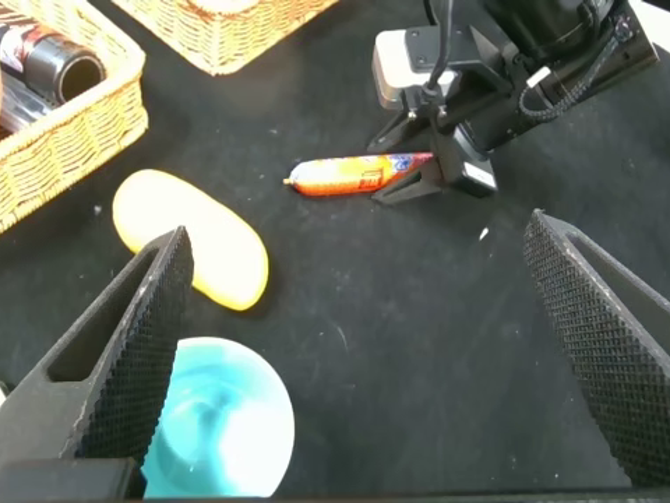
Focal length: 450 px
[INFO] the spot at (487, 259)–the spot at (630, 396) distance (cm): 31.4
[INFO] Euclidean distance the spot at (91, 446) to the spot at (658, 37) (cm): 82.0
[INFO] the spot at (487, 259) depth (cm): 39.0
[INFO] depth at the spot at (658, 37) (cm): 63.7
[INFO] measured depth of the spot at (115, 323) (cm): 8.4
[INFO] the spot at (91, 446) range from camera (cm): 6.6
[INFO] the spot at (99, 150) distance from the spot at (115, 323) (cm): 28.9
[INFO] the spot at (630, 396) depth value (cm): 8.6
